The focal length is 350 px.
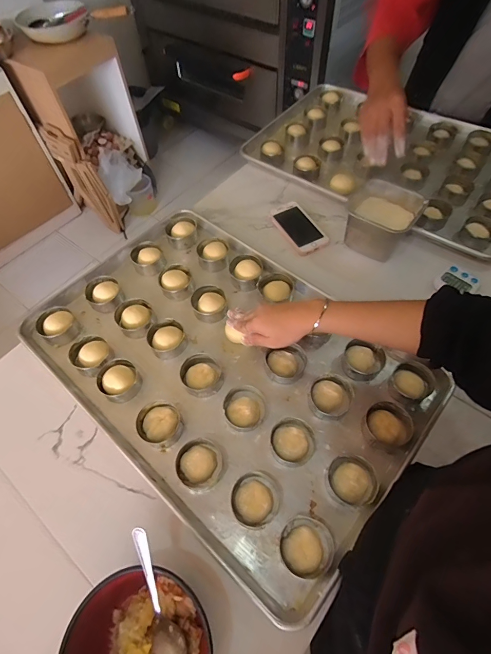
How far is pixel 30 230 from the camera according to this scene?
1788 millimetres

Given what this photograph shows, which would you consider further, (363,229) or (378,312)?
(363,229)

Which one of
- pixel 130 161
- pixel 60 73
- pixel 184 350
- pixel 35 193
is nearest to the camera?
pixel 184 350

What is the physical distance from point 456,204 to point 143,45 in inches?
80.26

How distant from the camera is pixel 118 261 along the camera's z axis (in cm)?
68.9

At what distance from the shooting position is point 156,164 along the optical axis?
84.89 inches

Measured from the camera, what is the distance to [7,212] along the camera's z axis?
1.660 metres

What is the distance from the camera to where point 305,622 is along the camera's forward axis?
37.2 cm

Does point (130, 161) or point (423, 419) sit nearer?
point (423, 419)

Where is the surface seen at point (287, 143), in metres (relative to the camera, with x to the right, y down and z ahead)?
(0.102, -0.445, 0.846)

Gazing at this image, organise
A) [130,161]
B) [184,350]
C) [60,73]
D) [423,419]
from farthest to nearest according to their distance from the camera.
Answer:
[130,161] > [60,73] > [184,350] > [423,419]

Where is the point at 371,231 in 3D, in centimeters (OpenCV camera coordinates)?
(22.0, -16.8, 61.1)

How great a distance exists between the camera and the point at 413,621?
0.179 metres

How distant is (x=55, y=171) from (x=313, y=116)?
4.575 feet

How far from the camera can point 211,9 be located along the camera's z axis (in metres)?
1.559

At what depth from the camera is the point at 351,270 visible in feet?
2.098

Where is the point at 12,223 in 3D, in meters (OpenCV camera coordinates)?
(-1.133, -0.502, 1.693)

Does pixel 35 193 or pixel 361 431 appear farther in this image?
pixel 35 193

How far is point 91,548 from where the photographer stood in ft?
1.426

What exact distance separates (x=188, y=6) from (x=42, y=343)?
1.851 metres

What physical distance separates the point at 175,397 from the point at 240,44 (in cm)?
174.9

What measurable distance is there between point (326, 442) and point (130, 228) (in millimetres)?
1789

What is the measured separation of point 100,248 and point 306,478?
1704 millimetres
